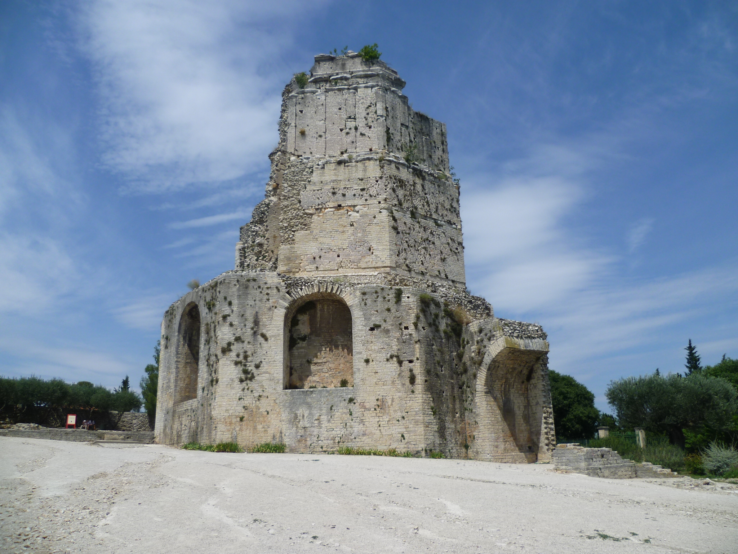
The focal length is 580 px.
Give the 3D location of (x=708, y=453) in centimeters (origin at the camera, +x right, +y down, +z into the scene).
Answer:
(997, 517, 1697)

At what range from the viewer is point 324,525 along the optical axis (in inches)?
301

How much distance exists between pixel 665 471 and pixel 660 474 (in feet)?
0.79

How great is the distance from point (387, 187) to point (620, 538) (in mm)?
13958

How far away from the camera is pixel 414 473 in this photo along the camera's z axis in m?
12.0

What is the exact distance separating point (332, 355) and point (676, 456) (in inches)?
429

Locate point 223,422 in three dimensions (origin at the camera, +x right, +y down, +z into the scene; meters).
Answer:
(-4.10, 4.11, 16.33)

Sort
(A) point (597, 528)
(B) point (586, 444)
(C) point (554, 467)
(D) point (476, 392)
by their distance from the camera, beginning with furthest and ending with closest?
1. (B) point (586, 444)
2. (D) point (476, 392)
3. (C) point (554, 467)
4. (A) point (597, 528)

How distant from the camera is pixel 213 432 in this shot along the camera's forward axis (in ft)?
53.7

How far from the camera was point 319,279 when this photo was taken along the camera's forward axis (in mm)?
17828

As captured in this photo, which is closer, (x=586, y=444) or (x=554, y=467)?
(x=554, y=467)

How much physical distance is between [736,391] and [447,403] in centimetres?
1624

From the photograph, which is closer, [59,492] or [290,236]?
[59,492]

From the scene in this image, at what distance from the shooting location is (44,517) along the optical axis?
7.62 meters

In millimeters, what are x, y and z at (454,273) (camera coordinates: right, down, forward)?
(3079, -111, 20906)

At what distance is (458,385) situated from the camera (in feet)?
57.7

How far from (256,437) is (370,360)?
3821mm

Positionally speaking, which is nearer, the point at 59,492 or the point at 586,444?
the point at 59,492

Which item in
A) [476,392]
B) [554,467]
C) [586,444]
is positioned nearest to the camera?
[554,467]

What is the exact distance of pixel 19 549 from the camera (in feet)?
21.2

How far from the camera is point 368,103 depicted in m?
21.1

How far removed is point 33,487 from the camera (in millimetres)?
9312

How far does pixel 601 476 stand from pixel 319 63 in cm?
1712
